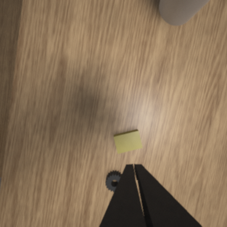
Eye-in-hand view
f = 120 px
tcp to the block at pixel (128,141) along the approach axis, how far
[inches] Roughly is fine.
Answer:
4
